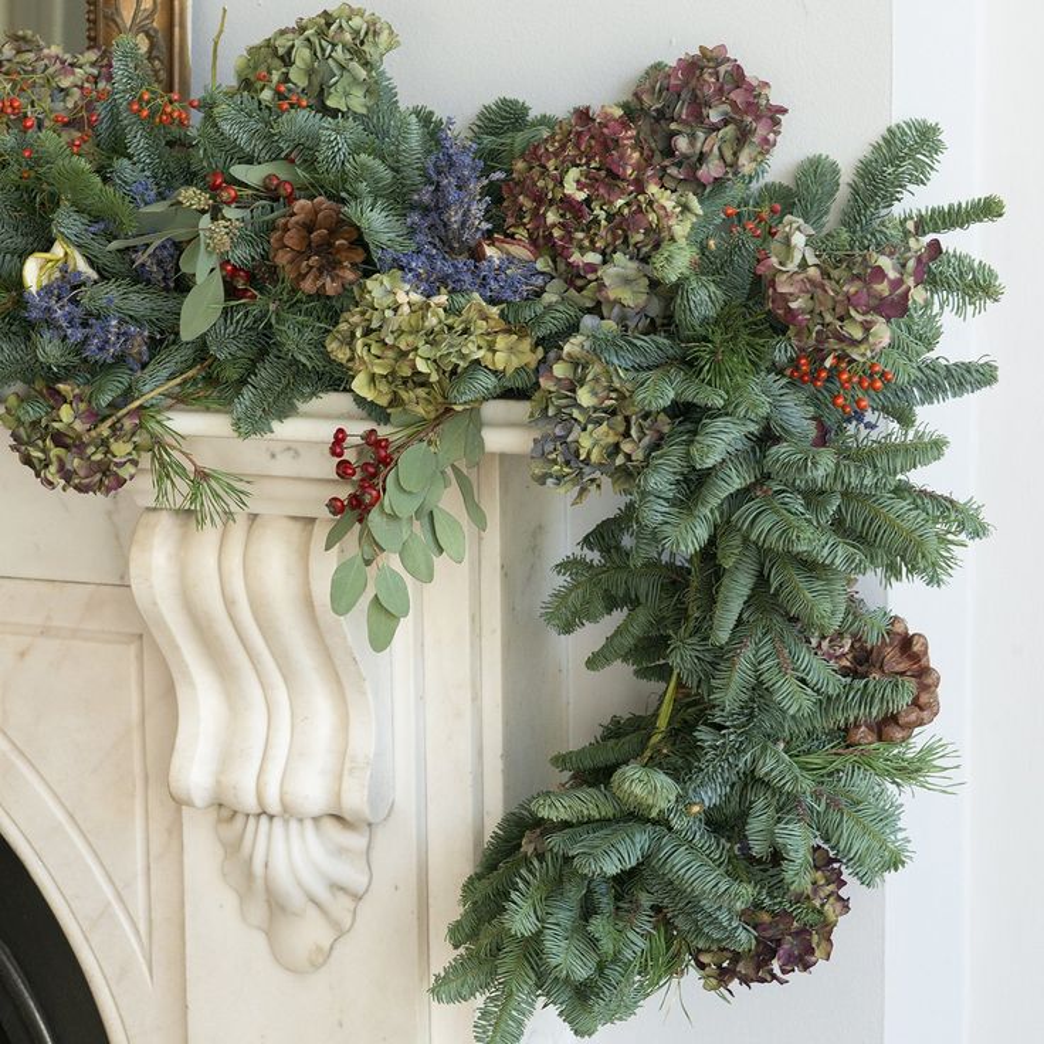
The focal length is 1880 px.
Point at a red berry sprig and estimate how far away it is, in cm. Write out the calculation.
Pixel: (843, 378)
Endpoints: (792, 366), (883, 389)
Apparent span = sqrt((883 - 792)^2 + (389 - 366)^2) = 94 px
Physical span ≈ 6.1 cm
Depth = focal length * physical span / apparent span = 1880 * 6.1 / 94 = 122.0 cm
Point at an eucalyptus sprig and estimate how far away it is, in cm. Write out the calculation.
Pixel: (409, 518)
Endpoints: (372, 646), (460, 410)
Apparent span = sqrt((460 - 372)^2 + (646 - 410)^2) = 252 px
Physical span ≈ 17.3 cm
Depth = focal length * physical span / apparent span = 1880 * 17.3 / 252 = 129.1 cm
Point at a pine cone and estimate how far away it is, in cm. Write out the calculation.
Pixel: (894, 665)
Endpoints: (894, 616), (894, 742)
Apparent span = 742 - 616 = 126 px
Physical span ≈ 8.9 cm
Depth = focal length * physical span / apparent span = 1880 * 8.9 / 126 = 132.8 cm
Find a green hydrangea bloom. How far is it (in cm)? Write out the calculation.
Pixel: (420, 345)
Endpoints: (326, 342), (539, 351)
Apparent span = sqrt((539 - 326)^2 + (351 - 342)^2) = 213 px
Physical span ≈ 14.4 cm
Depth = focal length * physical span / apparent span = 1880 * 14.4 / 213 = 127.1 cm
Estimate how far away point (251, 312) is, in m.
1.336
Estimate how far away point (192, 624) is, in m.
1.451
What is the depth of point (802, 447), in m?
1.222
